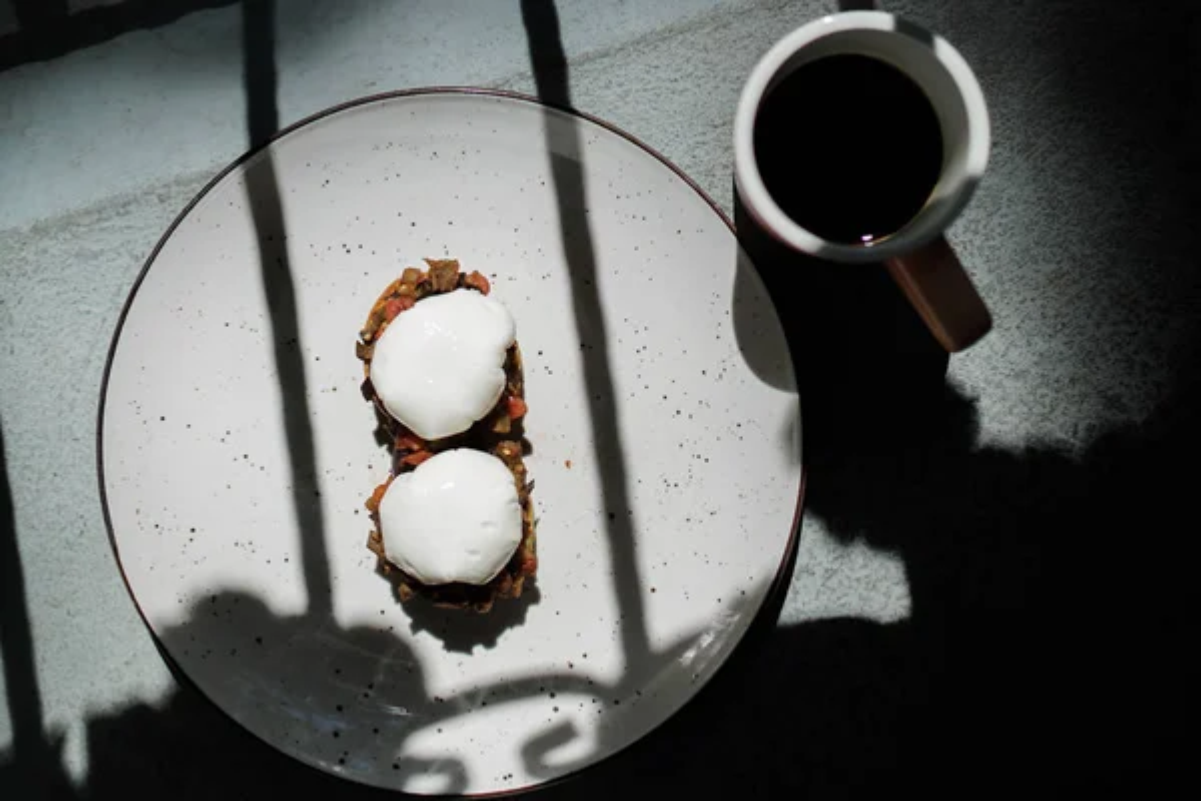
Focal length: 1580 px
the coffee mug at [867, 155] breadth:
9.1 cm
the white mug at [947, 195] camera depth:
53.6 cm
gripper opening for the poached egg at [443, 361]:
5.6 cm
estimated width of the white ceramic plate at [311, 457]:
26.3 cm
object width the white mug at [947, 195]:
8.5 cm
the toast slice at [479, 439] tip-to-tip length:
13.4 cm
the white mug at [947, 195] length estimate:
12.1 cm
